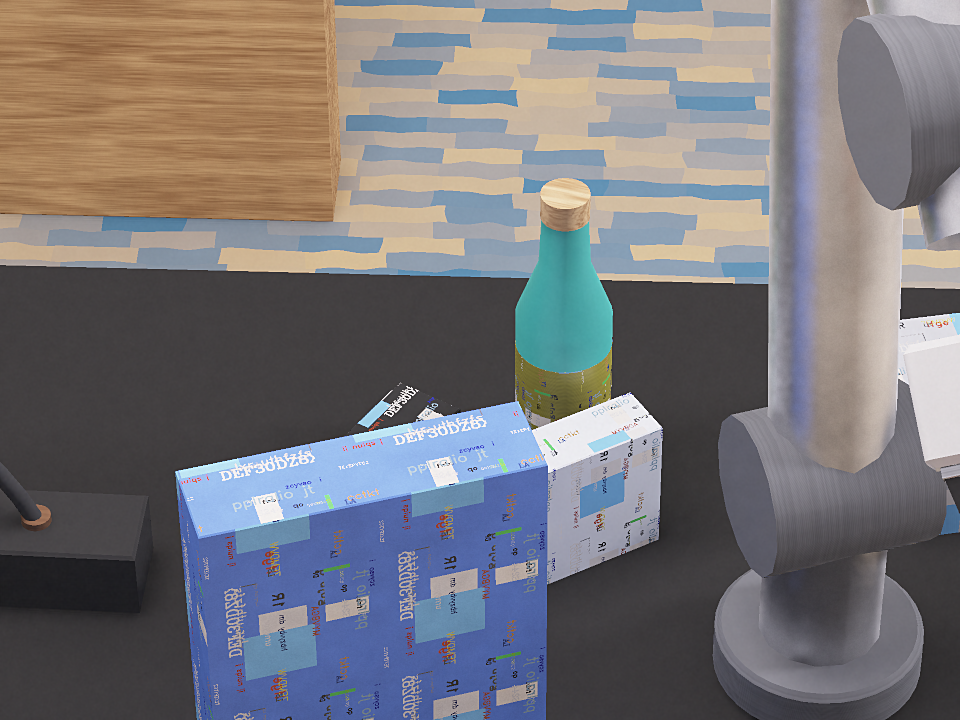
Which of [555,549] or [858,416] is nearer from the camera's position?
[858,416]

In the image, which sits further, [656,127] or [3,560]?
[656,127]

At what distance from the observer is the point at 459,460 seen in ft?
5.965

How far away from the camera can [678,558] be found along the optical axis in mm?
2189

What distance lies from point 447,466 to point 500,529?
48 mm

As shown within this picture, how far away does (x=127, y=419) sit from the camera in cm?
229.1

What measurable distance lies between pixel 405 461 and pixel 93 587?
1.276ft

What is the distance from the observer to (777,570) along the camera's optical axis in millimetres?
1990

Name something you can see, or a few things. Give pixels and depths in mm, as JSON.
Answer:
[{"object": "bottle", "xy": [563, 315], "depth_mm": 2126}]

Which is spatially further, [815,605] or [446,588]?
[815,605]

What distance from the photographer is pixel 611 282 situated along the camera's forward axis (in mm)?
2393

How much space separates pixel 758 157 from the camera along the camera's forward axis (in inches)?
140.22

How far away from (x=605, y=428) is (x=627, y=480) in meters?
0.037

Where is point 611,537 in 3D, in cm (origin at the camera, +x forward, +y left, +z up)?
(217.6, -8.2, -11.0)

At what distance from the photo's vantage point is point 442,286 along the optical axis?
239.1 cm

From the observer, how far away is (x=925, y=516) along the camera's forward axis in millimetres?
1992

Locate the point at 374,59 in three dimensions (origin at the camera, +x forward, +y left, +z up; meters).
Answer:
(3.693, 0.111, 0.317)

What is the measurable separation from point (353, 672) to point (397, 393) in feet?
1.332
